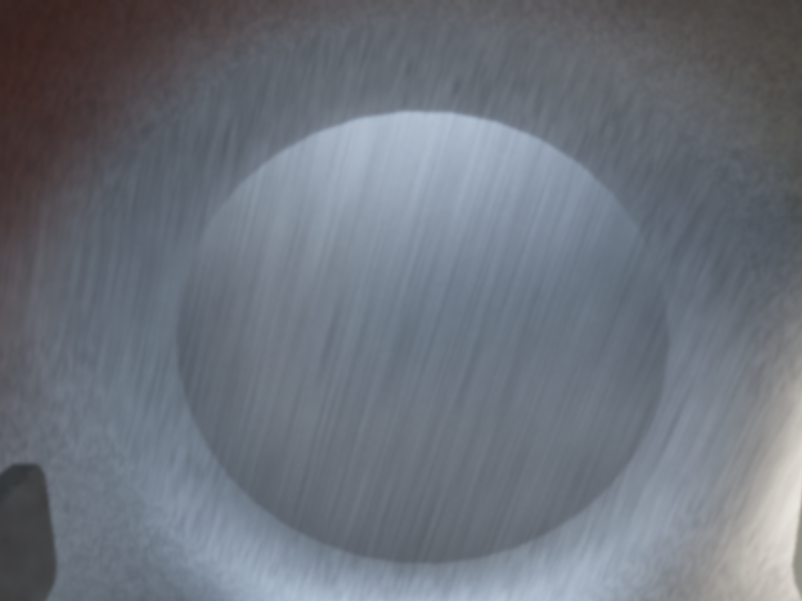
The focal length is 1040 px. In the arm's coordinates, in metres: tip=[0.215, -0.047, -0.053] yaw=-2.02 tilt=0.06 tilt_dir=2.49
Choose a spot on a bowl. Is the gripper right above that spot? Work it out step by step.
Bowl: at (425, 317)
Where the gripper would land: (426, 423)
Offset right in the image ≈ 0.000 m
Offset up in the image ≈ 0.018 m
Image right, in the arm's axes = (cos(yaw), sin(yaw)) = (cos(-2.02), sin(-2.02)) = (-0.434, -0.901)
Image up, in the arm's axes = (-sin(yaw), cos(yaw)) = (0.901, -0.434)
Move = offset right × image right + offset up × image up = 0.000 × (-0.434, -0.901) + 0.018 × (0.901, -0.434) = (0.016, -0.008) m
New position = tip + move = (0.215, -0.047) + (0.016, -0.008) = (0.231, -0.055) m
Distance to move = √(0.016² + (-0.008)²) = 0.018 m
Lined up (within 0.02 m)? 0.018 < 0.02, so yes
